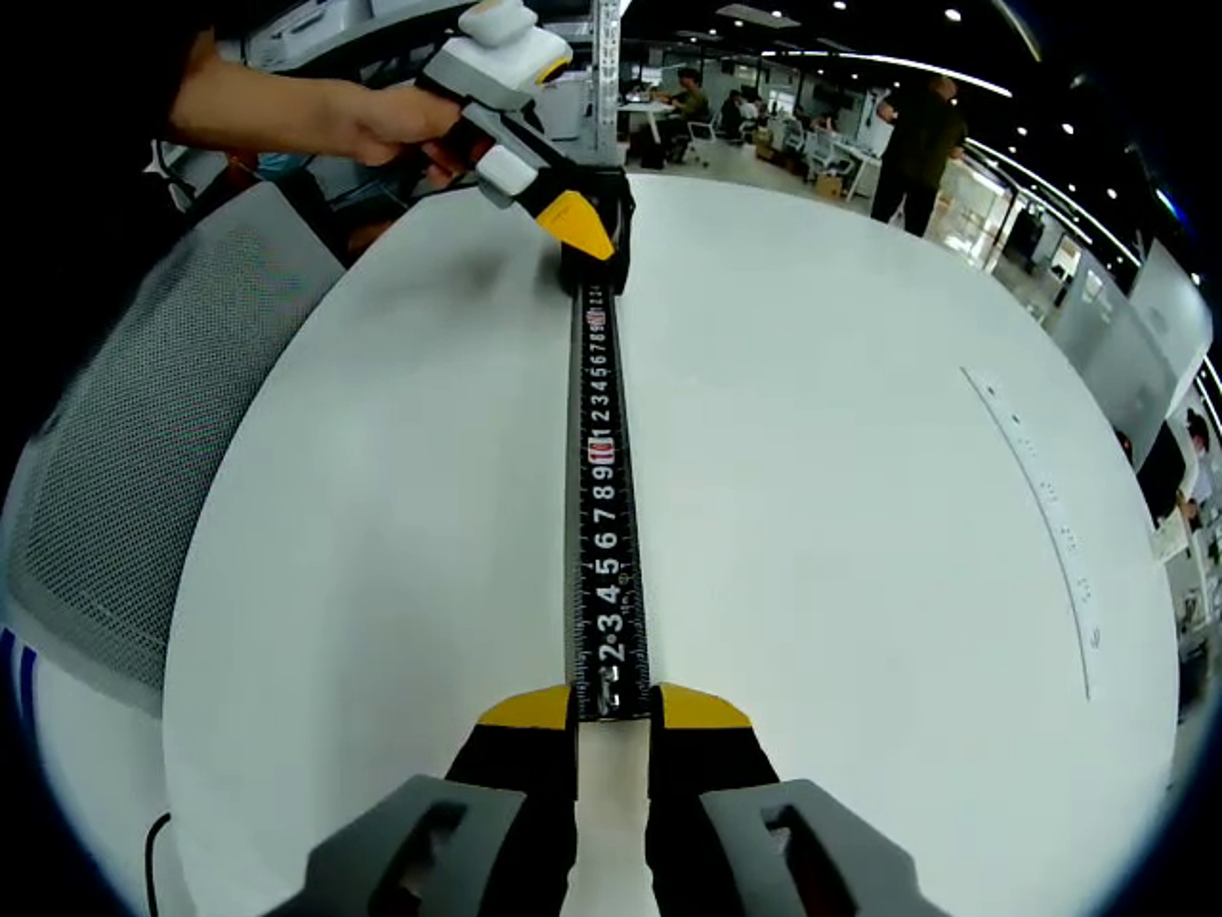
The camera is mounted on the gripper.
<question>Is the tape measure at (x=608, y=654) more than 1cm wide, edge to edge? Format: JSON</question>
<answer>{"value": true}</answer>
